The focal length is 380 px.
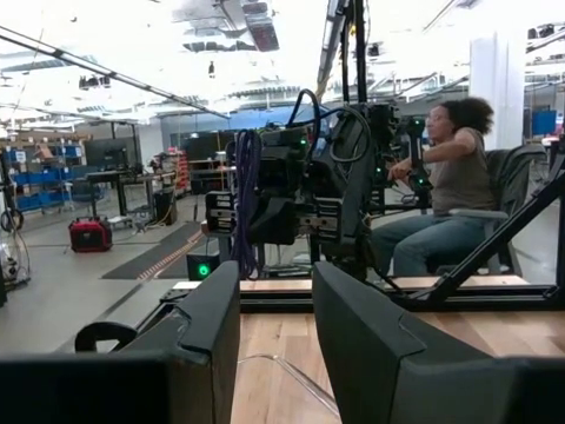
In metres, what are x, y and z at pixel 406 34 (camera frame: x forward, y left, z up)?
(5.043, -1.589, 2.285)

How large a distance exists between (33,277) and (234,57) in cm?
382.8

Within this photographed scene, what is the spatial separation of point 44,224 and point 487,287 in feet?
20.45

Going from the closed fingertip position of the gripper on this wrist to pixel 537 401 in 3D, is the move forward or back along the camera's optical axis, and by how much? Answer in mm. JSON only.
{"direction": "back", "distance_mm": 71}

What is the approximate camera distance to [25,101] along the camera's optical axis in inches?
199.11

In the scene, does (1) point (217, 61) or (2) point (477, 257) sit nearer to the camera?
(2) point (477, 257)

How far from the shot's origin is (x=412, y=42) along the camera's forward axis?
5075 mm

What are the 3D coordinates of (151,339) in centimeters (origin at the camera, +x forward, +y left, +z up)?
(6.2, 2.2, -2.1)

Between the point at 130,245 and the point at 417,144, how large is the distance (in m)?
4.93

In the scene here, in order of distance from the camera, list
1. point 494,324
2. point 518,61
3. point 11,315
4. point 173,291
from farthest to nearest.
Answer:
point 518,61 > point 11,315 > point 173,291 > point 494,324

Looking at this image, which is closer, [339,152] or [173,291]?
[339,152]

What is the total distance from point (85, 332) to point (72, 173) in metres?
5.56

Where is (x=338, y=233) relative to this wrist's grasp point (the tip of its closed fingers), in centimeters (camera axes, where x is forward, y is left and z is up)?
(38.4, -6.9, -0.8)

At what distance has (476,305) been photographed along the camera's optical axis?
2.302 ft

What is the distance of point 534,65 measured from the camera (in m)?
4.93

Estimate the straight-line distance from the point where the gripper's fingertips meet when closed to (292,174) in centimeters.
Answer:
40.8

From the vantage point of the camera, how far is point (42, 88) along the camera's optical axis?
202.09 inches

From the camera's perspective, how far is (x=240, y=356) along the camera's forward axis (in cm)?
58.6

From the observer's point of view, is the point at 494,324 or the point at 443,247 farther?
the point at 443,247

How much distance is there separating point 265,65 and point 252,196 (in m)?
5.31

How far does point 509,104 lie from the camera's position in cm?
450.9

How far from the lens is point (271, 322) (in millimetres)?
699

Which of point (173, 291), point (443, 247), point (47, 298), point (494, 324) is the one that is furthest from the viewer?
point (47, 298)

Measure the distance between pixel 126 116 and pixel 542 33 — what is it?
5550 mm

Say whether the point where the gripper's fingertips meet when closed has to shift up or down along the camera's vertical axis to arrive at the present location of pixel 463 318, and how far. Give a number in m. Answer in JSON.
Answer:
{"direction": "down", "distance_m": 0.164}

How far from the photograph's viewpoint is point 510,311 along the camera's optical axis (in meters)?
0.70

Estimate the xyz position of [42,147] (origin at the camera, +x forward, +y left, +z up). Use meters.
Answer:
(5.109, 3.398, 0.911)
